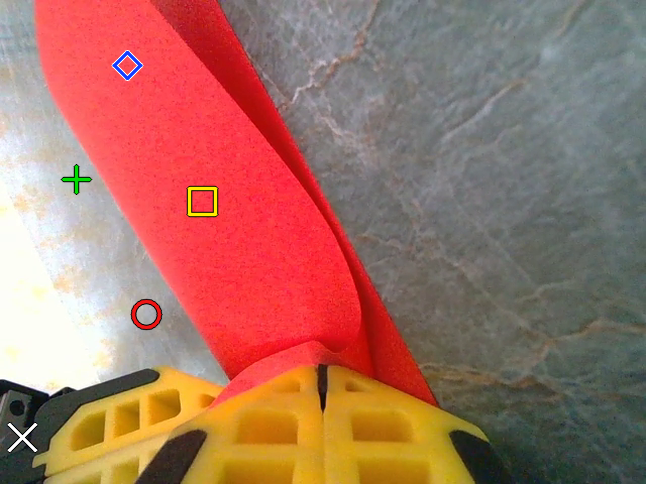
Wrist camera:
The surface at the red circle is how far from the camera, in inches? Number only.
8.2
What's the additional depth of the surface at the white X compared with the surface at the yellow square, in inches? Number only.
0.9
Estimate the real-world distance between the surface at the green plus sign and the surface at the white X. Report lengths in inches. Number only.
5.4
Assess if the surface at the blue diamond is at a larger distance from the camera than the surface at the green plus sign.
no
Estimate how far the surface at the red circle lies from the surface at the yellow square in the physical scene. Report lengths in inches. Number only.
5.3
